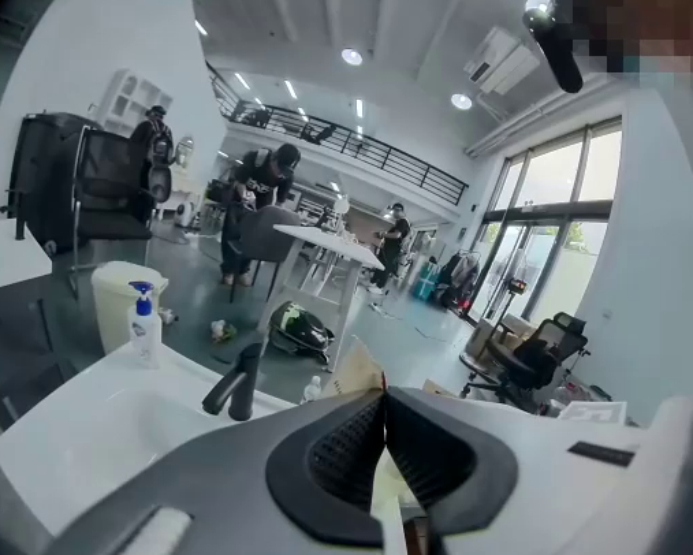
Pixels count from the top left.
the spot at pixel (506, 388) range from camera ... 130 cm
the spot at pixel (554, 293) range from camera ... 208 cm
the spot at pixel (554, 293) to the spot at pixel (423, 364) dist ... 239 cm
